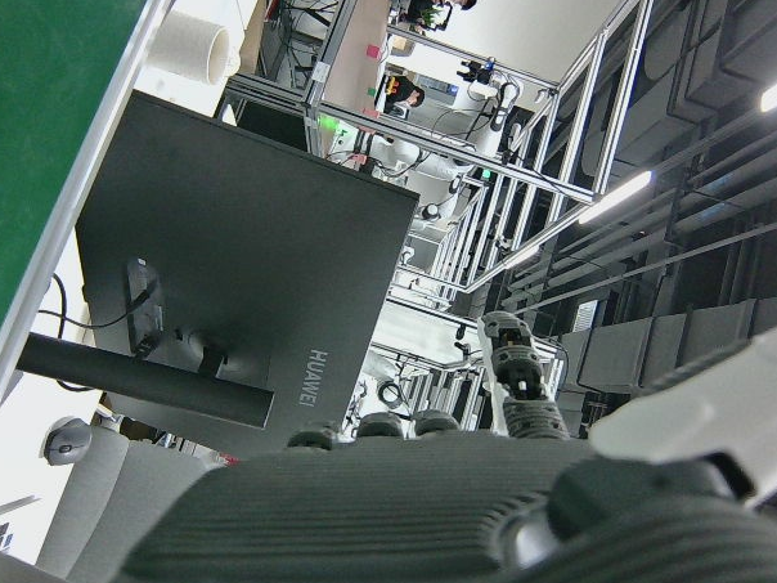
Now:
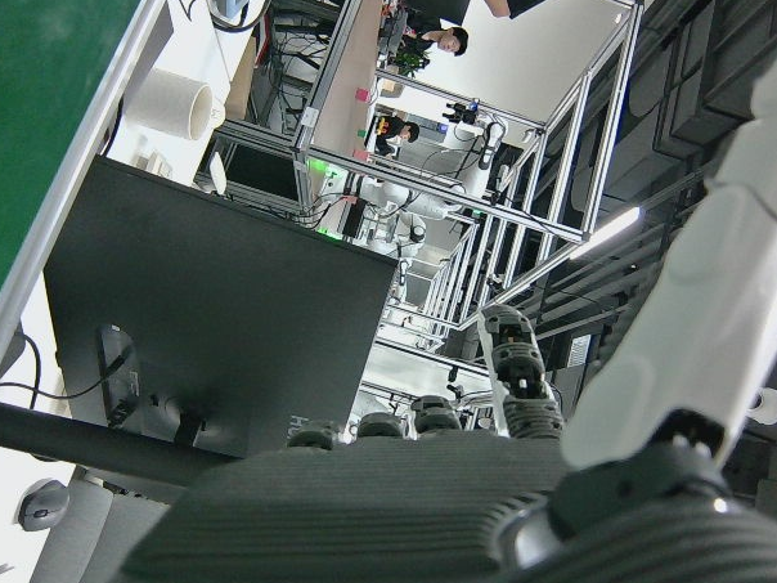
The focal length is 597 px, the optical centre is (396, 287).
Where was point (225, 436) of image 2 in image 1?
[246, 371]
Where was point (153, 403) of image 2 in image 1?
[177, 337]
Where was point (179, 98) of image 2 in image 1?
[198, 40]
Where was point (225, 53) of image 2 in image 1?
[240, 0]
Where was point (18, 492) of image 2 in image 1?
[44, 428]
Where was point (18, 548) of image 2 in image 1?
[44, 481]
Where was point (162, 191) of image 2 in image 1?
[193, 124]
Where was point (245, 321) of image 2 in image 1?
[268, 255]
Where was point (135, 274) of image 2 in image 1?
[162, 208]
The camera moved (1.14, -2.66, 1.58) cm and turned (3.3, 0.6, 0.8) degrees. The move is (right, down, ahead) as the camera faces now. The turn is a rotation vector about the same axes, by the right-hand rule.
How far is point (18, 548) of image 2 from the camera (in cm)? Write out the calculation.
Match in image 1: (44, 481)
Lens distortion: small
With the camera's turn undone = (44, 481) rotated by (-3.3, -0.6, -0.8) degrees = (31, 526)
Disparity in y = 526 - 548 = -22 px
Pixels from centre = 526 - 287 = 239 px
Depth = (focal length * move down - pixels from centre * move ahead) / disparity = (597 * (-2.66) - 239 * 1.58) / (-22) = (-1588.02 - 377.62) / (-22) = -1965.64 / (-22) = 89.3 cm
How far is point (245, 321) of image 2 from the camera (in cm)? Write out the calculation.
Match in image 1: (268, 255)
Lens distortion: small
With the camera's turn undone = (268, 255) rotated by (-3.3, -0.6, -0.8) degrees = (261, 291)
Disparity in y = 291 - 321 = -30 px
Pixels from centre = 291 - 287 = 4 px
Depth = (focal length * move down - pixels from centre * move ahead) / disparity = (597 * (-2.66) - 4 * 1.58) / (-30) = (-1588.02 - 6.32) / (-30) = -1594.34 / (-30) = 53.1 cm
